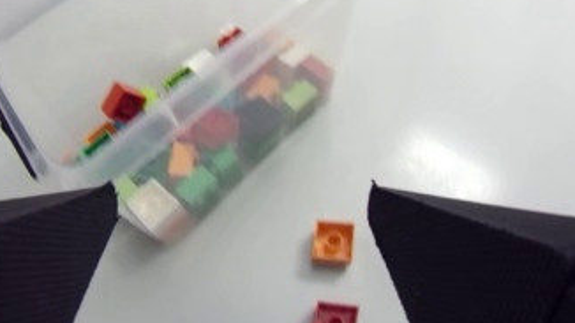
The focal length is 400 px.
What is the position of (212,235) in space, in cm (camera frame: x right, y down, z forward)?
(-6.3, 6.5, 33.7)

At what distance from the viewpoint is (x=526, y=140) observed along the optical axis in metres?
0.37

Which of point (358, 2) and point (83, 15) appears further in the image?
point (358, 2)

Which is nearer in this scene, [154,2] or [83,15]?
[83,15]

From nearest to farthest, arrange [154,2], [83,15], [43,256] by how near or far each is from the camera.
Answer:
[43,256]
[83,15]
[154,2]

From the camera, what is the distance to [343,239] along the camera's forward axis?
320mm

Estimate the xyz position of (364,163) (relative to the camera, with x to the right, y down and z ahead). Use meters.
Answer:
(0.071, 0.003, 0.369)

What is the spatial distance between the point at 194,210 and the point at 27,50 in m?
0.19

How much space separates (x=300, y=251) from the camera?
330 millimetres

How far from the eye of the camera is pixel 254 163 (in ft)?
1.18

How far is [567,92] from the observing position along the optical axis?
40.0cm

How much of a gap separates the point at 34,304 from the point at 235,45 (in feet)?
0.55

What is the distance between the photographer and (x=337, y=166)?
0.37m

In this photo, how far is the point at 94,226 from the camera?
8.8cm

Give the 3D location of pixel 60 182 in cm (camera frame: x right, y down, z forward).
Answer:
(-10.7, 1.4, 17.0)

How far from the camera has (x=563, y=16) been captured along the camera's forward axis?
0.47 m

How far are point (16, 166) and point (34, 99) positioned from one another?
13.6 cm

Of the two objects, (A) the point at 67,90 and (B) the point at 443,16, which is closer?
(A) the point at 67,90

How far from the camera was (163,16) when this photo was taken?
1.154 ft

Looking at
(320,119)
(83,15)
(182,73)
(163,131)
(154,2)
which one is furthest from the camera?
(320,119)

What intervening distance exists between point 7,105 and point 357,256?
0.28 m

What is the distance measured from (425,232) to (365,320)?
24.5 centimetres

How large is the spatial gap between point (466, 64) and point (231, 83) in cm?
33.1
